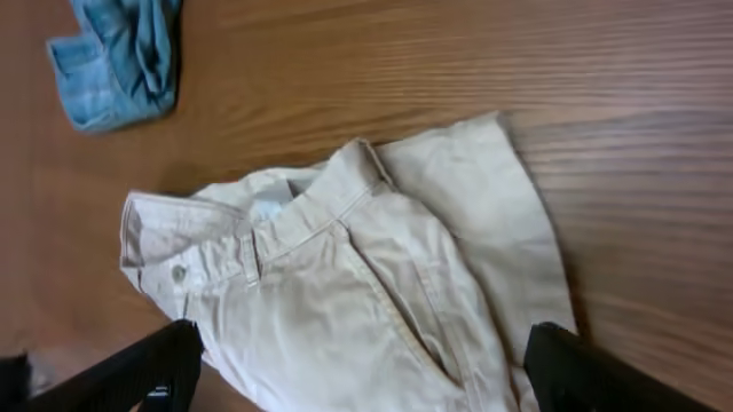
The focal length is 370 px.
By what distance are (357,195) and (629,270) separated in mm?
197

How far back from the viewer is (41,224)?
2.448 feet

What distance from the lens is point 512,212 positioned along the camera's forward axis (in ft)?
0.897

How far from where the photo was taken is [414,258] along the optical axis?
0.994ft

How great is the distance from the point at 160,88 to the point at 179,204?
155 millimetres

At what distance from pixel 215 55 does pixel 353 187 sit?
269mm

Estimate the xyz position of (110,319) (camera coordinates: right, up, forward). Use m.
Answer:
(-0.418, -0.192, 0.609)

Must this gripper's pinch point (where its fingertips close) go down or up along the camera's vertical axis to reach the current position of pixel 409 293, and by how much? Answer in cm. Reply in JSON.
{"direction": "down", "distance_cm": 3.6}

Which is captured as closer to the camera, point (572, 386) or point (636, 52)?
point (572, 386)

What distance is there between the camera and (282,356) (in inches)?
12.51

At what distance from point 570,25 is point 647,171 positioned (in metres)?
0.109

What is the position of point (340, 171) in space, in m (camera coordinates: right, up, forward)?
(-0.019, 0.028, 0.310)

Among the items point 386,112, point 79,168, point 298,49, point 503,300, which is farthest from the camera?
point 79,168

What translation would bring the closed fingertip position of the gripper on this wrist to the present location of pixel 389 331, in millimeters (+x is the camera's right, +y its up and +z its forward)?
(22, -66, 200)

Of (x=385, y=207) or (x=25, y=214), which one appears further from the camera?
(x=25, y=214)

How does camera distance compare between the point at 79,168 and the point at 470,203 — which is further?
the point at 79,168

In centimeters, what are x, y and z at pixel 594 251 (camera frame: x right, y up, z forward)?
(15.6, -3.2, 24.8)

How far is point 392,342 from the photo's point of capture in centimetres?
29.4

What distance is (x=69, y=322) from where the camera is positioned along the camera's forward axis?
69.8 cm

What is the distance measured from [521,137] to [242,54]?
12.45 inches

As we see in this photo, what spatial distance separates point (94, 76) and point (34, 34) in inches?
14.41

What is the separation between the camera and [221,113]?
17.30 inches

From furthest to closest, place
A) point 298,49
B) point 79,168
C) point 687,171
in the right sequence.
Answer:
point 79,168
point 298,49
point 687,171

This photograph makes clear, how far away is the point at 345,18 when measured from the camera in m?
0.344

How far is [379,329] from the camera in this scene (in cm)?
29.8

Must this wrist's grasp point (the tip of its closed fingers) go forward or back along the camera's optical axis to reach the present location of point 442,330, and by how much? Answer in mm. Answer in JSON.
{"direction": "forward", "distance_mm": 192}

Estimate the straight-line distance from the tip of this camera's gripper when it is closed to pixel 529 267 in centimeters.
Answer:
21.3
